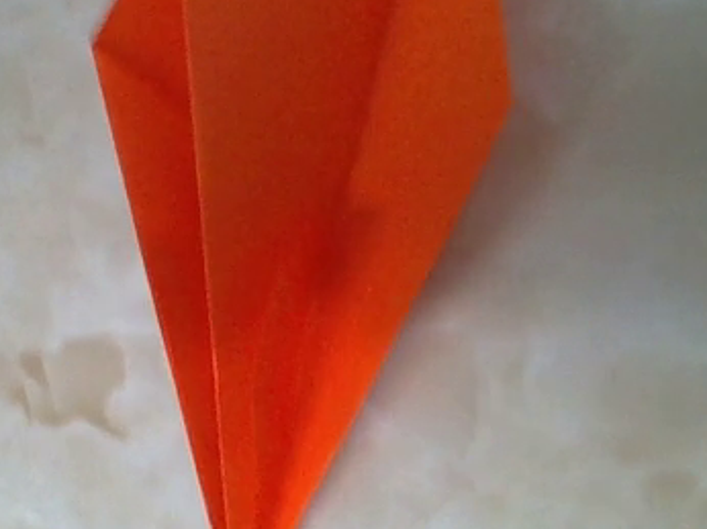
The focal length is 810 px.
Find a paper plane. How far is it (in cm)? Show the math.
Position in the image: (313, 141)
Endpoints: (132, 205), (480, 169)
Apparent size = sqrt((480 - 132)^2 + (205 - 169)^2) = 350 px
True size: about 7.6 cm
Depth = focal length * true size / apparent size = 810 * 7.6 / 350 = 17.6 cm
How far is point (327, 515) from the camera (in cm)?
18.8
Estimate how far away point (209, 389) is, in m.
0.184
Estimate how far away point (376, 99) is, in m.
0.183
